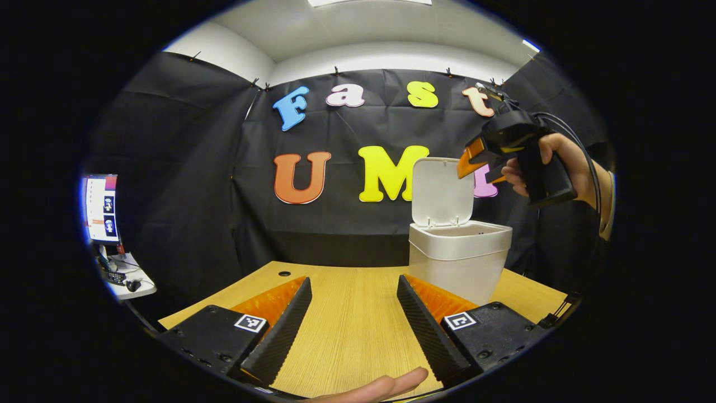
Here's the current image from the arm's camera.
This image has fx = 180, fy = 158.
Prompt: Need depth of the point at (372, 130) from the camera. Write numbers in words.
Response: Eighty-one centimetres

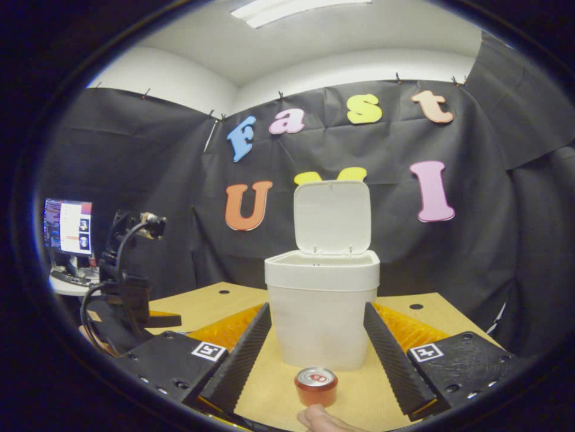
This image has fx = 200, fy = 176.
Prompt: Need depth of the point at (454, 166) from the camera. Write numbers in words.
Response: Fifty-eight centimetres

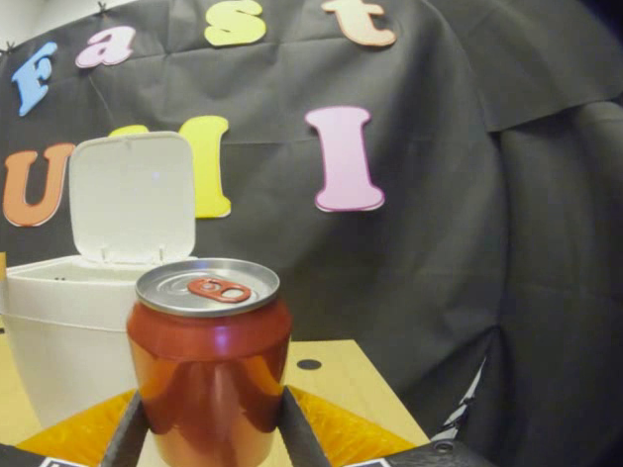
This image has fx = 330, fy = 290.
Prompt: Need depth of the point at (142, 314) from the camera. Write numbers in words.
Response: Nine centimetres

